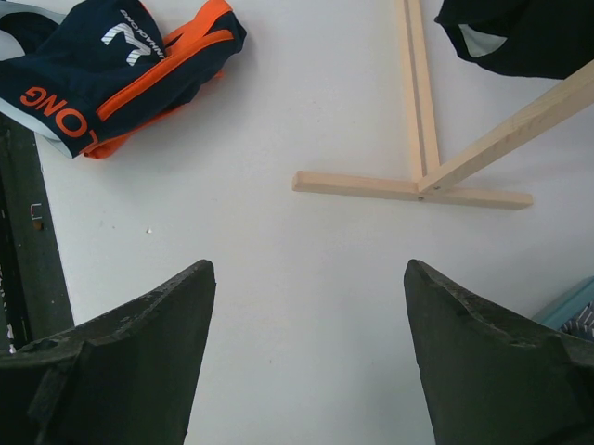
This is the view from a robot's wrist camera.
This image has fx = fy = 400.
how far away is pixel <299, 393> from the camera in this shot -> 34.5 centimetres from the camera.
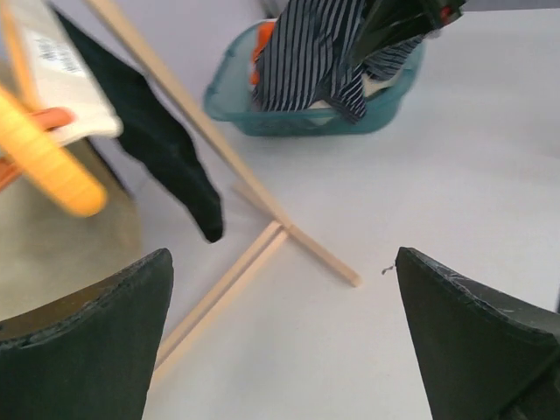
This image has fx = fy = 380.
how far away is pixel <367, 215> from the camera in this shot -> 52.6 centimetres from the camera.
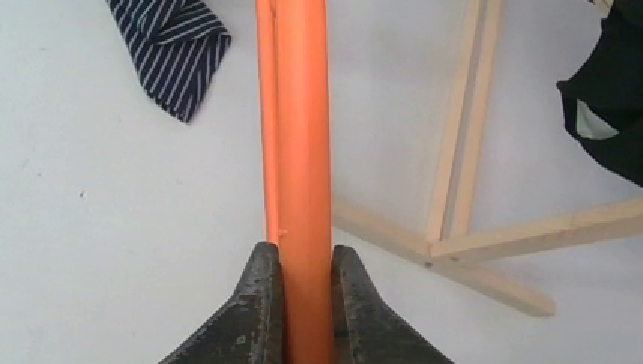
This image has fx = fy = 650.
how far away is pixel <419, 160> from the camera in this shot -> 54.1 centimetres from the camera.
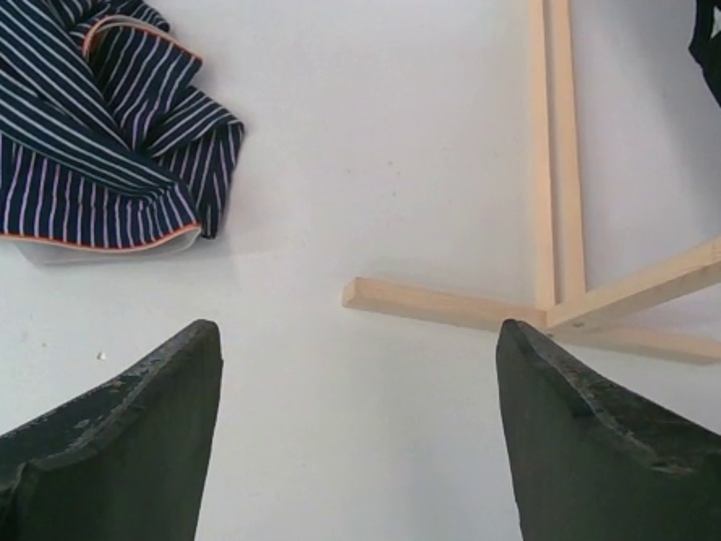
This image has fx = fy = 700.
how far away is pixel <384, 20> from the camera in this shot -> 49.0 centimetres from the camera.
